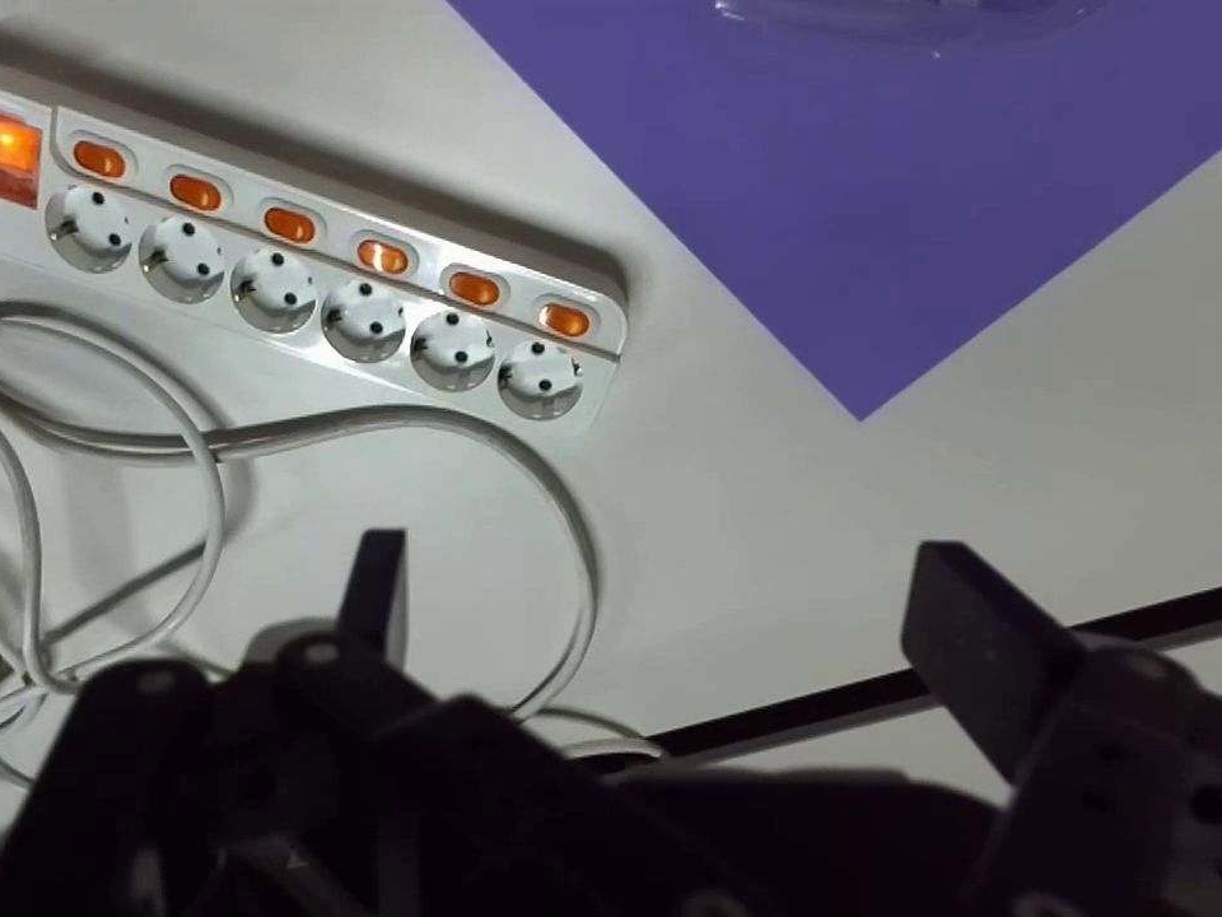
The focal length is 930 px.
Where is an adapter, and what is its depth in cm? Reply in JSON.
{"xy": [236, 234], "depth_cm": 40.4}
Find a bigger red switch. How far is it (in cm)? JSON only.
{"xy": [3, 156], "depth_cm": 39.3}
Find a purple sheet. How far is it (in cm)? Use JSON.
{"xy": [815, 254], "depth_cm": 43.2}
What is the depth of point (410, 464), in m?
0.50
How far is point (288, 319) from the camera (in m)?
0.43
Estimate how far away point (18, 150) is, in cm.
39.2
